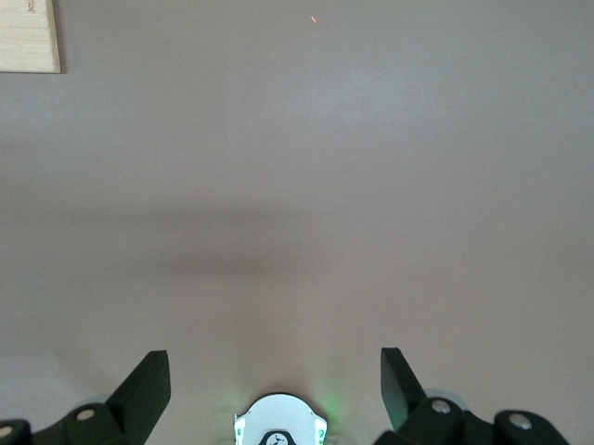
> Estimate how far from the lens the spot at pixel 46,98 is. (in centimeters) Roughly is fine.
Looks like 60 cm.
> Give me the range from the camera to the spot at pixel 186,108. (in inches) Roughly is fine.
Depth: 24 in.
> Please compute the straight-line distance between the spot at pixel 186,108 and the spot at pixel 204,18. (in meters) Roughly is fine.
The distance is about 0.14 m.
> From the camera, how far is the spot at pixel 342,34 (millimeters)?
577 mm from the camera.
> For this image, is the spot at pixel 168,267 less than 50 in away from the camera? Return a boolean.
true
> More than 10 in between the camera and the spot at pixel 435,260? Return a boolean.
true
